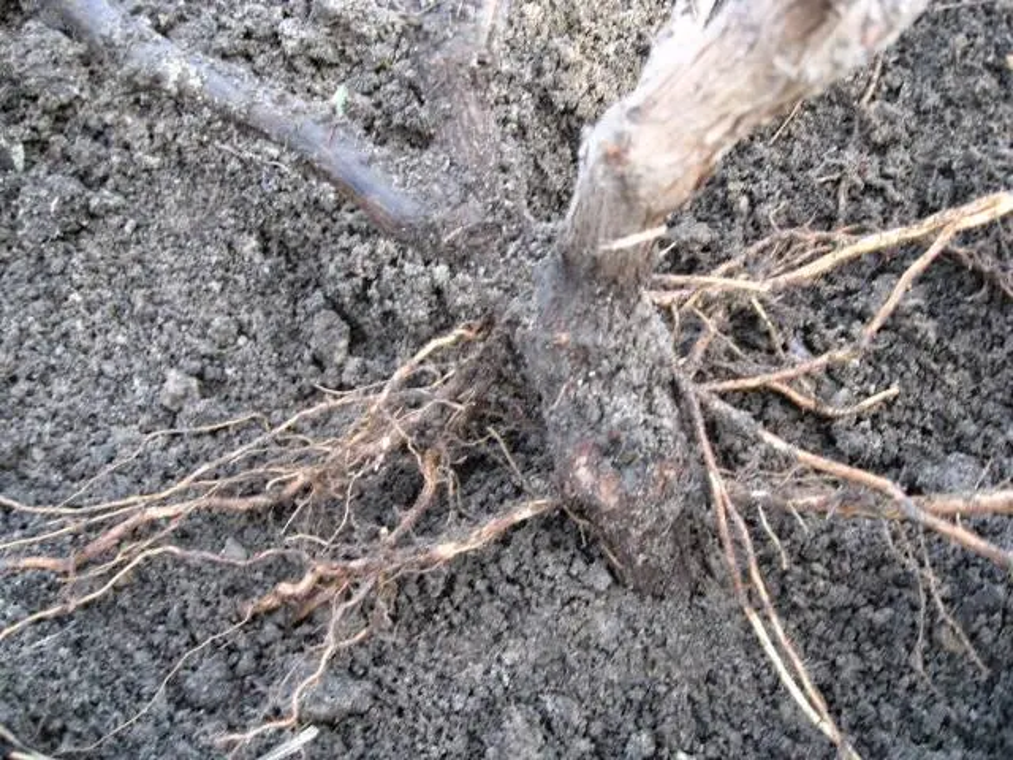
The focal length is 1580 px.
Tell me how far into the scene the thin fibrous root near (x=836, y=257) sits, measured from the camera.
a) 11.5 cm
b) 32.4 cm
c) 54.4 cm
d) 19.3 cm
c) 54.4 cm
